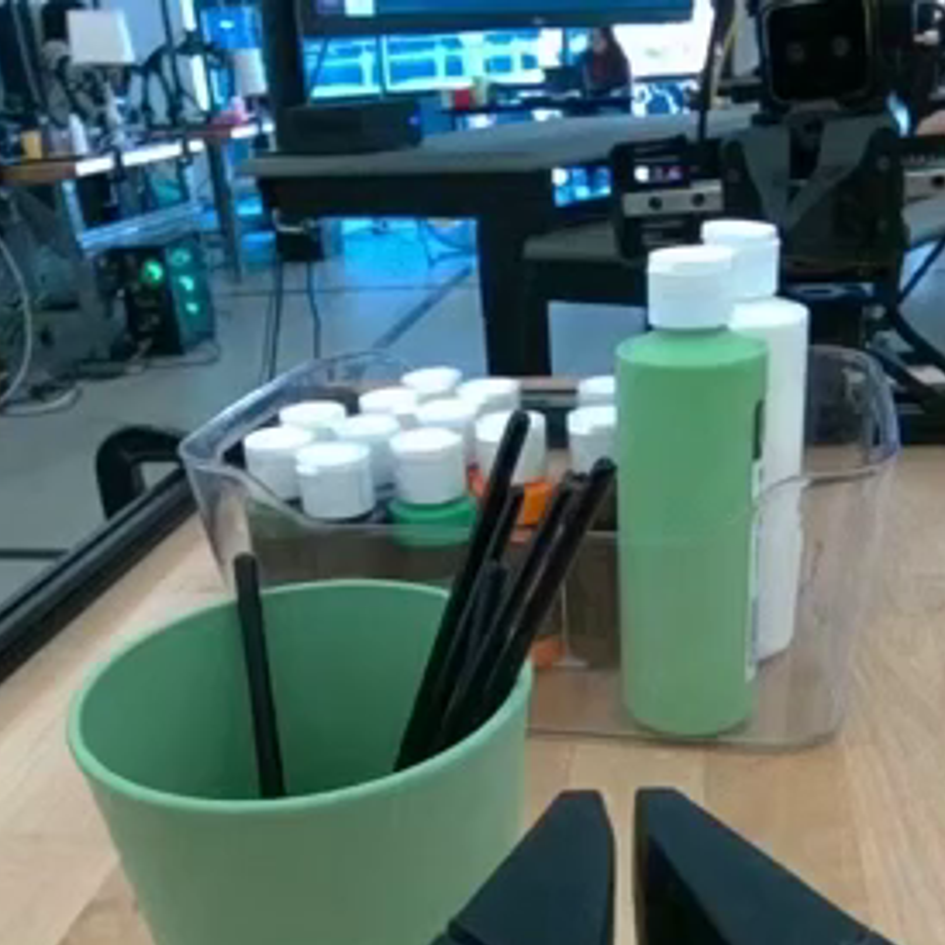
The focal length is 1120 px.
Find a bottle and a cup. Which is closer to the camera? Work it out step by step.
Bottle: pixel (691, 363), depth ≈ 34.4 cm
Cup: pixel (301, 891), depth ≈ 18.7 cm
Depths: 18.7 < 34.4
Answer: cup
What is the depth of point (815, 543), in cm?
37.0
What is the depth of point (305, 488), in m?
0.40
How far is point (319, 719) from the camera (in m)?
0.25
